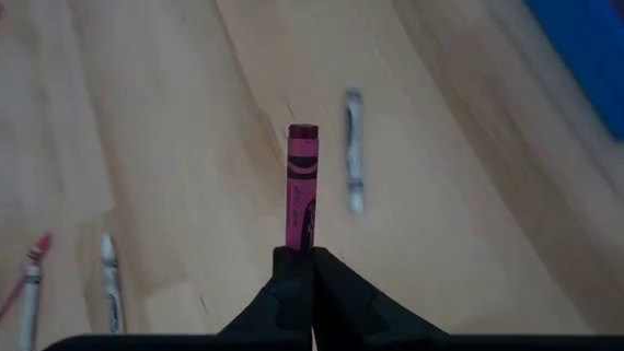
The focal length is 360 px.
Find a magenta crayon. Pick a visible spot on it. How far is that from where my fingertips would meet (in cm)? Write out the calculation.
Where the fingertips would meet: at (312, 260), depth ~ 10.9 cm
Magenta crayon: at (303, 143), depth ~ 9.6 cm
Forward = object depth - fingertip depth = 9.6 - 10.9 = -1.3 cm
Right of the fingertips ~ -0.4 cm
Down from the fingertips ~ -3.3 cm
Distance = sqrt(forward**2 + right**2 + down**2) = sqrt((-1.3)**2 + (-0.4)**2 + (-3.3)**2) = 3.6 cm
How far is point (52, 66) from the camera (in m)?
0.341
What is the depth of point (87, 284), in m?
0.279
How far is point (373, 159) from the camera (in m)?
0.228
